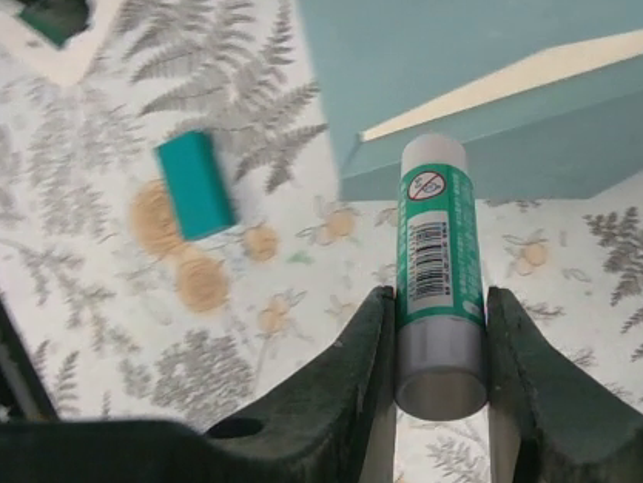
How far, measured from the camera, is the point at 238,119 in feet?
1.139

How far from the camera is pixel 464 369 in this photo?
12.2 cm

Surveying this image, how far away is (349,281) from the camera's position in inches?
12.83

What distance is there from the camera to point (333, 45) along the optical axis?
324 mm

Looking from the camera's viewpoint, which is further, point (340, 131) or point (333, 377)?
point (340, 131)

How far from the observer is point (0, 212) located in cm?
41.1

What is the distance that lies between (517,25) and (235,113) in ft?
0.481

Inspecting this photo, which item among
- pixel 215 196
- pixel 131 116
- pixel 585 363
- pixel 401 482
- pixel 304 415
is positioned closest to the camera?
pixel 304 415

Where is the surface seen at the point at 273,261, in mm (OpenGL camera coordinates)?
(-22, -10, -342)

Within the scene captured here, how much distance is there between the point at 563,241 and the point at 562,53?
84mm

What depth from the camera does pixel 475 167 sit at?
11.72 inches

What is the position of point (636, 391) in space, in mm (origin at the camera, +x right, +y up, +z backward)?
(136, -66, -272)

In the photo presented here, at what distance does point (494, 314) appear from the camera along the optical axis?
0.409 feet

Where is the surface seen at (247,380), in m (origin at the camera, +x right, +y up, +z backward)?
(-0.035, -0.070, -0.351)

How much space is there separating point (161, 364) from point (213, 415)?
39 millimetres

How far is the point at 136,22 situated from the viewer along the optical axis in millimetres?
370

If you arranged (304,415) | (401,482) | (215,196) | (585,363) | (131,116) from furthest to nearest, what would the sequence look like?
1. (131,116)
2. (215,196)
3. (401,482)
4. (585,363)
5. (304,415)

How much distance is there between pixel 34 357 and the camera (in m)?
0.405

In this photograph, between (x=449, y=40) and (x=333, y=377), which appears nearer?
(x=333, y=377)

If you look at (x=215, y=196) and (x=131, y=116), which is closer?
(x=215, y=196)

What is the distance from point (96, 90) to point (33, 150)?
52 millimetres

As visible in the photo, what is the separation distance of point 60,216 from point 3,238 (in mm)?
41
